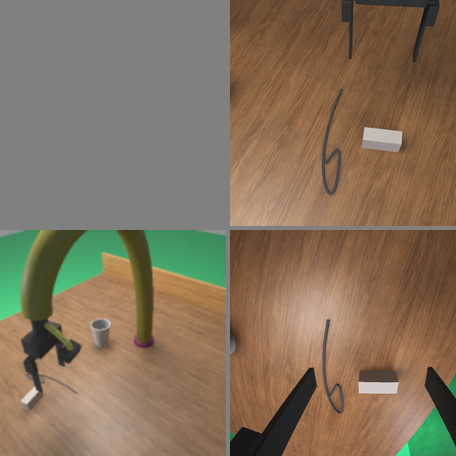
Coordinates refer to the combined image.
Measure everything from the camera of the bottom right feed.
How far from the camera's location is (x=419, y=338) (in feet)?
0.90

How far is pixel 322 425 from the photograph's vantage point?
402mm

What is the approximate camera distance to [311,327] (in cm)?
29.7

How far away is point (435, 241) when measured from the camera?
0.666ft

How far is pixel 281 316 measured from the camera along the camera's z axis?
0.30 metres

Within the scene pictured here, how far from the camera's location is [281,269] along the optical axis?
264 mm

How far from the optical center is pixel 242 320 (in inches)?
12.49

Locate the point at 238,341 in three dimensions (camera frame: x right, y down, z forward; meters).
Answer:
(-0.266, -0.002, 0.340)

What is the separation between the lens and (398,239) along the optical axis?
0.705 ft

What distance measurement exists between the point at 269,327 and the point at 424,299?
1.024 ft

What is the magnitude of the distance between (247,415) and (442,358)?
623 millimetres

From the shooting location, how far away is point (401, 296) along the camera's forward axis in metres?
0.25

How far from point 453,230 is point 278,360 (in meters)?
0.45

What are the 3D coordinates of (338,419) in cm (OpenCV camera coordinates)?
(-1.7, 19.8, 38.1)

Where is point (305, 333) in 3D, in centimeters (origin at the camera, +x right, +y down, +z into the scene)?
(-7.4, -1.7, 30.4)
